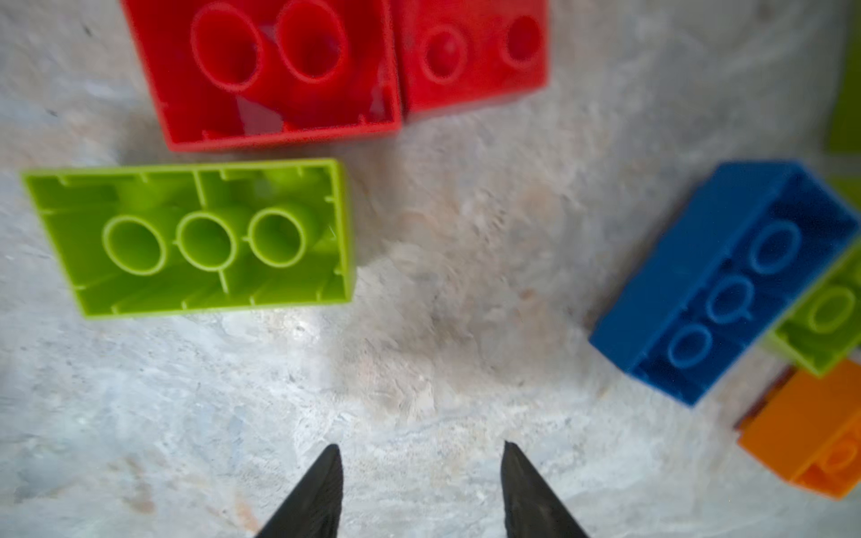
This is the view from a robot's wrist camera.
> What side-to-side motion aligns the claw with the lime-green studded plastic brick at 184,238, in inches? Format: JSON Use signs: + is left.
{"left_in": 2.3}
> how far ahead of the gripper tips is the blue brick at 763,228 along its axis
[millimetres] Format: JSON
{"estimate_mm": 18}
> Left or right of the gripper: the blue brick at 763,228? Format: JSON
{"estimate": "right"}
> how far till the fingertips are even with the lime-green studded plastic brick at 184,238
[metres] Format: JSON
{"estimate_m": 0.007}
